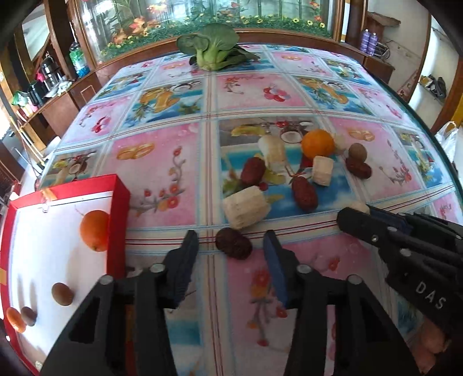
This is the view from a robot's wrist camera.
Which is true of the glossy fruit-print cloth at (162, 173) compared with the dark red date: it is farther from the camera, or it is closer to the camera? farther
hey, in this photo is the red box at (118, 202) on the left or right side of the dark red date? left
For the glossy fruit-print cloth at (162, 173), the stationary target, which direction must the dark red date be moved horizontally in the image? left
